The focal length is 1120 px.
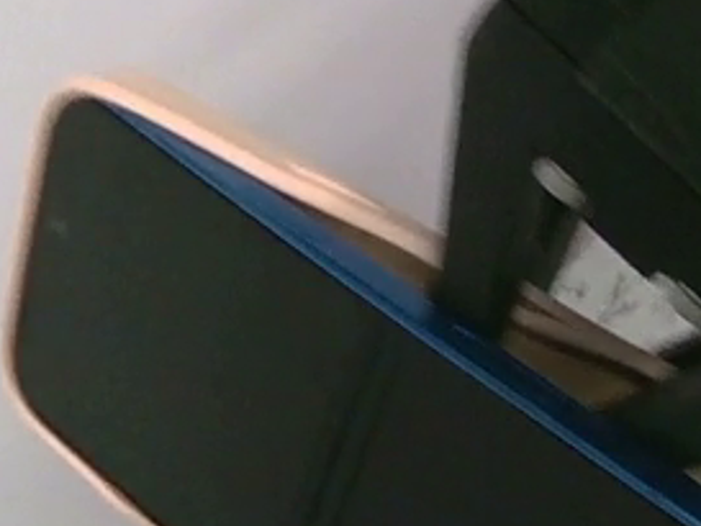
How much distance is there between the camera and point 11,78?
0.392m

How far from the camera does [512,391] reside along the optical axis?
0.482ft

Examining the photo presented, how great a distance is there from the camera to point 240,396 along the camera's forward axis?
181 millimetres

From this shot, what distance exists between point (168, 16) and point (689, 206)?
32.5cm

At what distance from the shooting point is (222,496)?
7.51 inches

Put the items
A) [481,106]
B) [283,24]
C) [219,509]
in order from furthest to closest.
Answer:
1. [283,24]
2. [219,509]
3. [481,106]

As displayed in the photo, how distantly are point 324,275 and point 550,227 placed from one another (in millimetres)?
34

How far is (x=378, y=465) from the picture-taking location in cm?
16.5

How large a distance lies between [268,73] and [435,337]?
11.96 inches

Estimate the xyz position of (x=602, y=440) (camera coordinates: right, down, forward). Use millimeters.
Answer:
(32, 23, 142)

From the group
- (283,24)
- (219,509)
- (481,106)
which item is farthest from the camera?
(283,24)

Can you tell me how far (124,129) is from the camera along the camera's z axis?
183 mm

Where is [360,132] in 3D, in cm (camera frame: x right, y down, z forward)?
(0.5, -5.6, 47.1)

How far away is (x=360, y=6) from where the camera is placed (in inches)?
17.86

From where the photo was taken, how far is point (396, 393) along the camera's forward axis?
0.159 m

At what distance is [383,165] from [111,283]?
29.6cm

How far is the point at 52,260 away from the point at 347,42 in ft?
0.893

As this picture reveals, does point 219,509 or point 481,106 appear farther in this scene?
point 219,509

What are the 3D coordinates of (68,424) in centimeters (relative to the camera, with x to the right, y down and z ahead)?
(-5.2, 3.0, 21.4)

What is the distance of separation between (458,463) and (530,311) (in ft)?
0.079

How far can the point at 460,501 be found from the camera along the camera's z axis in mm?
156
